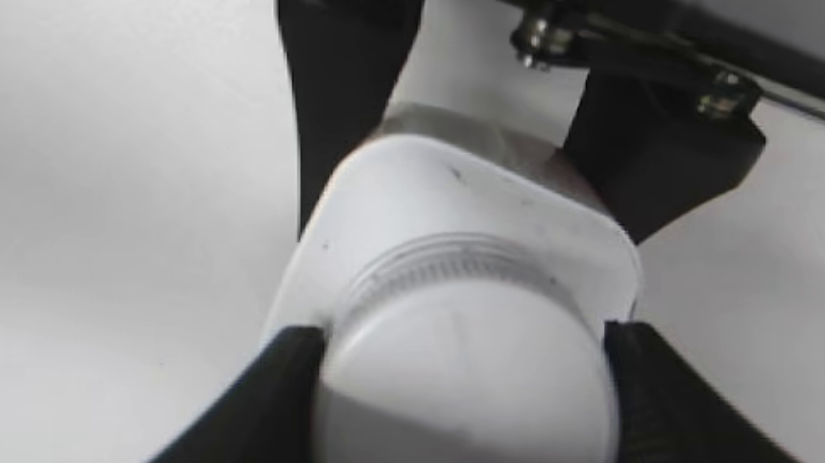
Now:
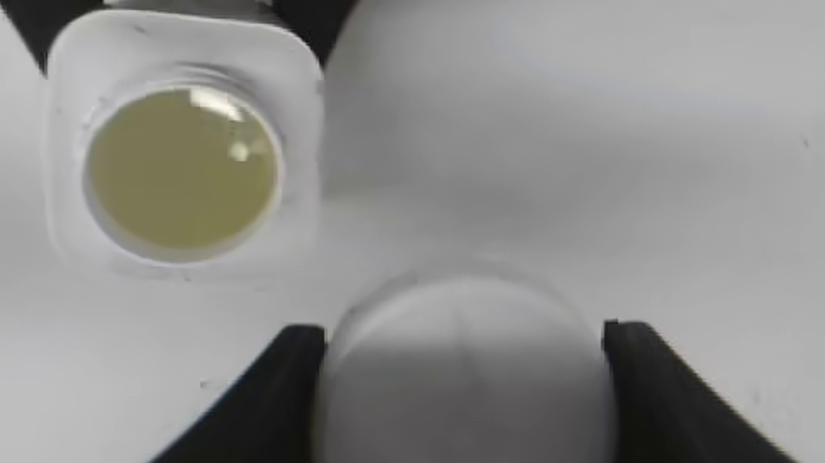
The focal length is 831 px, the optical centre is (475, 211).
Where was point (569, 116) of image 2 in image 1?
[814, 366]
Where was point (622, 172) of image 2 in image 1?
out of view
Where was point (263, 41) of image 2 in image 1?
[592, 234]
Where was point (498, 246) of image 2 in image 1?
out of view
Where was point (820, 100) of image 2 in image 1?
out of view
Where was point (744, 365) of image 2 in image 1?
out of view
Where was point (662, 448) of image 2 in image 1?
on the gripper
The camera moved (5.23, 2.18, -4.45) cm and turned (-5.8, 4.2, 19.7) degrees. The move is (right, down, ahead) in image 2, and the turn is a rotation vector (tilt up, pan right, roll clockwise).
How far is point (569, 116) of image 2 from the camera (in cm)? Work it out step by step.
Same point in image 1: (814, 366)
Lens distortion: small
Without the rotation = (814, 366) rotated by (5.8, -4.2, -19.7) degrees = (761, 170)
Shift in x = 761 - 569 = 192 px
Pixels from centre = 761 - 475 = 286 px
Depth = (focal length * move right - pixels from centre * move ahead) / shift = (831 * 5.23 - 286 * (-4.45)) / 192 = (4346.13 - (-1272.7)) / 192 = 5618.83 / 192 = 29.3 cm
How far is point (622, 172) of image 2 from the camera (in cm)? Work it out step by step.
Same point in image 1: out of view, so can't triangulate
Depth ≈ 30.6 cm
